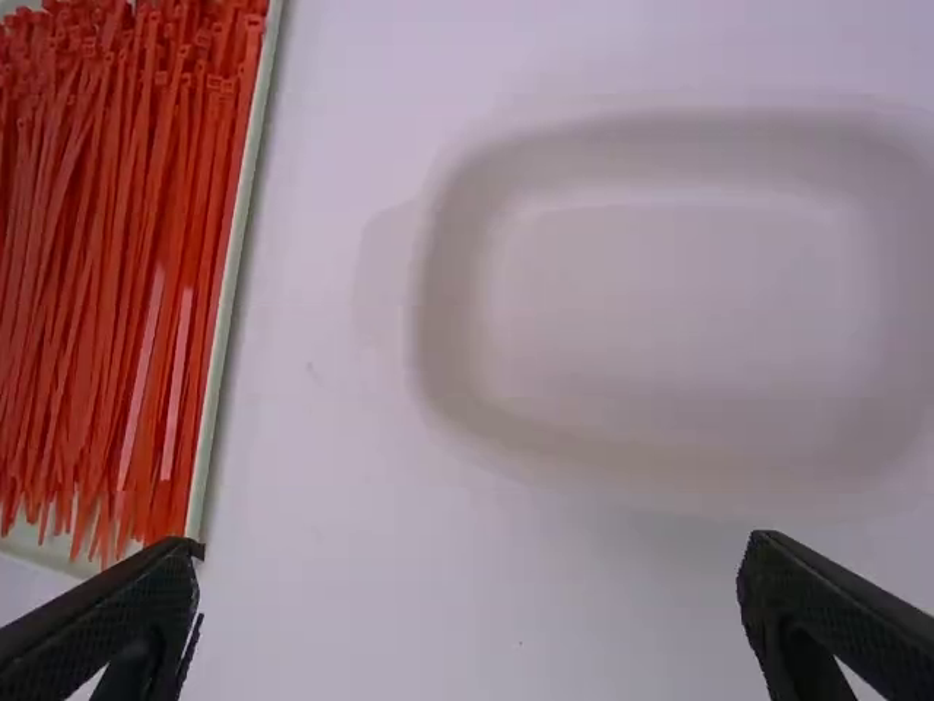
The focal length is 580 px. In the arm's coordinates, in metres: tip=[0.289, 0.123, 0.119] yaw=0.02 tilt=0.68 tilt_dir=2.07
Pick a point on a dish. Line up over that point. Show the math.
Dish: at (672, 292)
Spot straight below the gripper: (602, 491)
Error right in the image: about 0.031 m
Error up in the image: about 0.080 m
Image right, in the arm's axes = (cos(yaw), sin(yaw)) = (cos(0.02), sin(0.02)) = (1.000, 0.020)
Image up, in the arm's axes = (-sin(yaw), cos(yaw)) = (-0.020, 1.000)
Move = error right * image right + error up * image up = 0.031 * (1.000, 0.020) + 0.080 * (-0.020, 1.000) = (0.029, 0.081) m
Goal = tip + move = (0.289, 0.123) + (0.029, 0.081) = (0.318, 0.204) m
Distance to move = sqrt(0.029^2 + 0.081^2) = 0.086 m
Lined up to begin with (within 0.02 m)? 0.086 >= 0.02, so no
